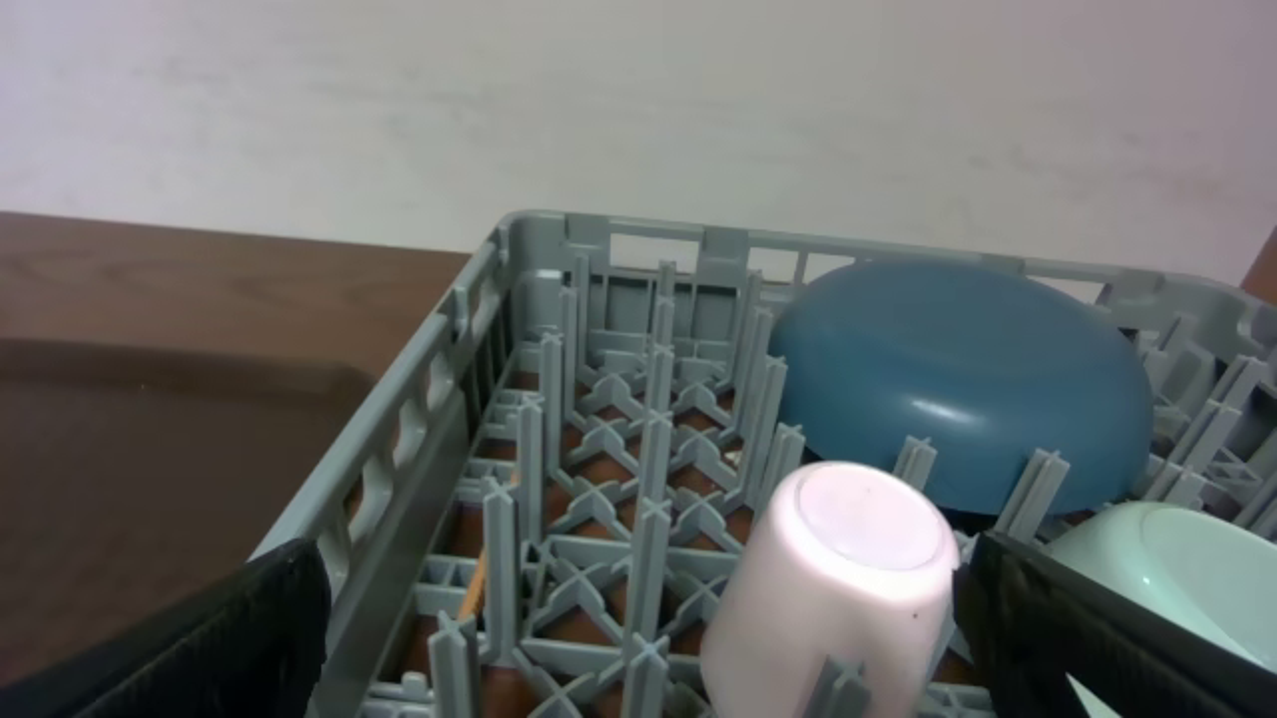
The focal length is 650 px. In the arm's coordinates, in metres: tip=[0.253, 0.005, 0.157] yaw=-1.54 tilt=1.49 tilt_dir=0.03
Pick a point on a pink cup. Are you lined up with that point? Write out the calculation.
Pink cup: pixel (835, 595)
Going straight down, the gripper lands: below the image
Gap right in the image ≈ 0.060 m
Gap up in the image ≈ 0.060 m
Image right, in the arm's axes = (cos(yaw), sin(yaw)) = (cos(-1.54), sin(-1.54)) = (0.031, -1.000)
Image up, in the arm's axes = (-sin(yaw), cos(yaw)) = (1.000, 0.031)
Move = gap right × image right + gap up × image up = 0.060 × (0.031, -1.000) + 0.060 × (1.000, 0.031) = (0.062, -0.058) m
New position = tip + move = (0.253, 0.005) + (0.062, -0.058) = (0.315, -0.053) m
Length of the move = √(0.062² + (-0.058)²) = 0.085 m
Lined up (within 0.02 m)? 0.085 ≥ 0.02, so no
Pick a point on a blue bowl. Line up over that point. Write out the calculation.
Blue bowl: pixel (938, 350)
Going straight down, the gripper lands: below the image
Gap right in the image ≈ 0.150 m
Gap up in the image ≈ 0.210 m
Image right, in the arm's axes = (cos(yaw), sin(yaw)) = (cos(-1.54), sin(-1.54)) = (0.031, -1.000)
Image up, in the arm's axes = (-sin(yaw), cos(yaw)) = (1.000, 0.031)
Move = gap right × image right + gap up × image up = 0.150 × (0.031, -1.000) + 0.210 × (1.000, 0.031) = (0.215, -0.143) m
New position = tip + move = (0.253, 0.005) + (0.215, -0.143) = (0.468, -0.138) m
Length of the move = √(0.215² + (-0.143)²) = 0.258 m
Lined up to begin with (within 0.02 m)? 0.258 ≥ 0.02, so no
